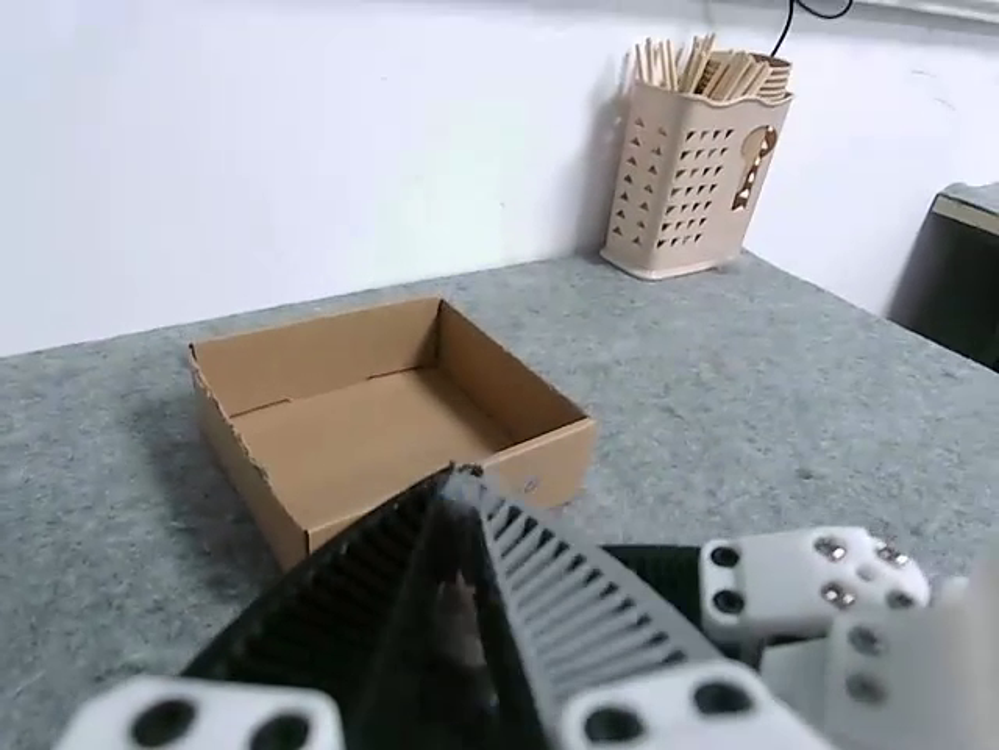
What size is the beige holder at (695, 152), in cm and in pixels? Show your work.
Actual size ≈ 14.6 cm
Edges: (678, 273), (710, 100)
Apparent size = √((710 − 678)² + (273 − 100)²) = 176 px
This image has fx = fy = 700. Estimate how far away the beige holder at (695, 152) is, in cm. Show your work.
Depth = focal length × actual size ÷ apparent size = 700 × 14.6 ÷ 176 = 58.1 cm
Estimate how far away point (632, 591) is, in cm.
9.1
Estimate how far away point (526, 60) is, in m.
0.522
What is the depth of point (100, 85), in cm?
37.7
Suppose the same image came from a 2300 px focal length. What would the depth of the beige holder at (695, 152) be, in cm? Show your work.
Depth = focal length × actual size ÷ apparent size = 2300 × 14.6 ÷ 176 = 190.8 cm
